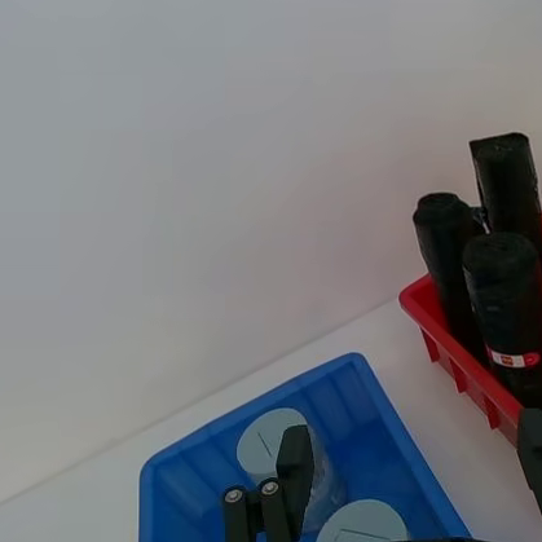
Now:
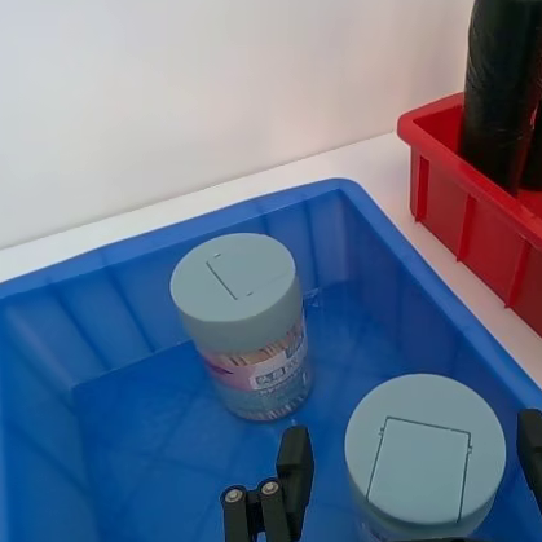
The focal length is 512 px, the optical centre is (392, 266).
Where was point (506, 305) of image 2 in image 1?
[492, 427]
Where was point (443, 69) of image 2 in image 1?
hidden
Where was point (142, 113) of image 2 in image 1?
[238, 316]
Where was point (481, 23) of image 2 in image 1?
[421, 240]
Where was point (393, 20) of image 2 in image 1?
[401, 210]
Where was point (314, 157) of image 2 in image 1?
[365, 315]
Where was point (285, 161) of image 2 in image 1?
[343, 323]
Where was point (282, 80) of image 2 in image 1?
[328, 272]
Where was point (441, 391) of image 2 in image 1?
[376, 509]
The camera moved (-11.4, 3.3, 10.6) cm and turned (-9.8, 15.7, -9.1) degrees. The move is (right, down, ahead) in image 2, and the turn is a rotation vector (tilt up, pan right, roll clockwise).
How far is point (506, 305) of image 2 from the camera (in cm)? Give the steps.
Match in image 1: (492, 427)
Lens distortion: small
With the camera's turn undone = (492, 427) rotated by (9.8, -15.7, 9.1) degrees = (331, 336)
Disparity in x = 331 - 506 = -175 px
Pixels from centre = 331 - 392 = -61 px
Depth = (focal length * move right - pixels from centre * move ahead) / disparity = (512 * (-11.4) - (-61) * 10.6) / (-175) = (-5836.8 - (-646.6)) / (-175) = -5190.2 / (-175) = 29.7 cm
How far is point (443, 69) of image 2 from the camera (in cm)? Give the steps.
Match in image 1: hidden, so can't triangulate
Estimated depth ≈ 43.2 cm
